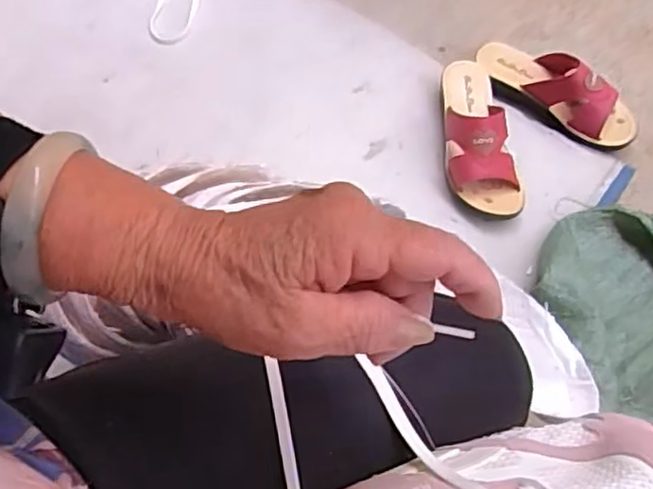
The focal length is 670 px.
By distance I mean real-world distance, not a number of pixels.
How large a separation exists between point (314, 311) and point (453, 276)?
2.08 inches

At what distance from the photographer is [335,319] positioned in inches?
9.28

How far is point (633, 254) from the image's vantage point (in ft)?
2.67

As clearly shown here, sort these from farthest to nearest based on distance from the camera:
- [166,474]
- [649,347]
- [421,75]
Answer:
[421,75]
[649,347]
[166,474]

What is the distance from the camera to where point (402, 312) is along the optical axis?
0.841 feet

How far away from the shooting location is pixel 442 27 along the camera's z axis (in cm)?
98.0

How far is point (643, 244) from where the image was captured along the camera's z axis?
81.1cm

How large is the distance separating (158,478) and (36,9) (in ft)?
3.04

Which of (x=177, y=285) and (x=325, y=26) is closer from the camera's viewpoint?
(x=177, y=285)

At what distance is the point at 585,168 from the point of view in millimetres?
859

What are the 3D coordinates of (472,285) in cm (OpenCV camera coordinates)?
(5.4, 1.5, 24.7)

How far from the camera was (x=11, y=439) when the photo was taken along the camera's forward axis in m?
0.33

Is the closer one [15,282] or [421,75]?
[15,282]

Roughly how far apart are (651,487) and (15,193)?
30.0 cm

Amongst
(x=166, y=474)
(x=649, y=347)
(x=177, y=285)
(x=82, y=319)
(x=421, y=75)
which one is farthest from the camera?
(x=421, y=75)

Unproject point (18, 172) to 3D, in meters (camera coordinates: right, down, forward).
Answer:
(-0.110, -0.026, 0.242)

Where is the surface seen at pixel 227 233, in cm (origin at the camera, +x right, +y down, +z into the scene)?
(-3.5, -0.4, 23.8)

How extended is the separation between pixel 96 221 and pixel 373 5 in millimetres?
873

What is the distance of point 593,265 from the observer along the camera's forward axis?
2.629 feet

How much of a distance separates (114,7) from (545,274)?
2.488 feet

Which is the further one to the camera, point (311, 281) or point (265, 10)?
point (265, 10)

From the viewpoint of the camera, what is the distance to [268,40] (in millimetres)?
1017

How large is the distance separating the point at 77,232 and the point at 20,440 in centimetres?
14.6
